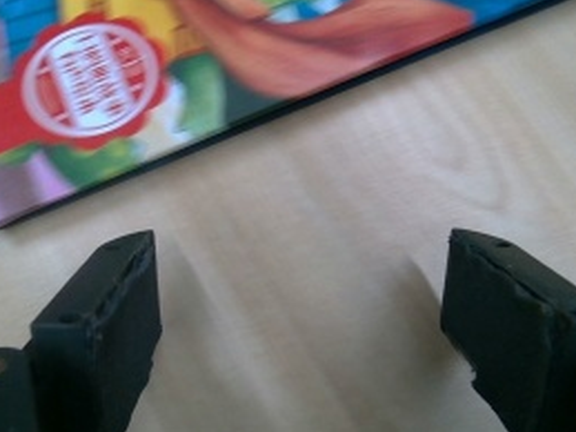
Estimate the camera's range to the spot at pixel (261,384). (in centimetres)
10.3 cm
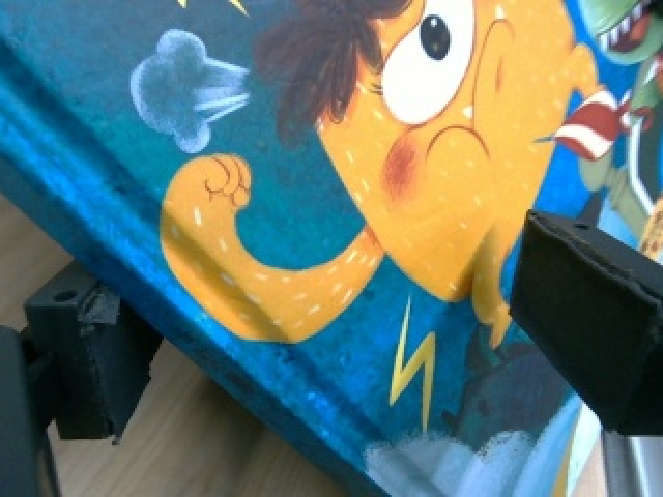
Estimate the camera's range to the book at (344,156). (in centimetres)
8.1 cm
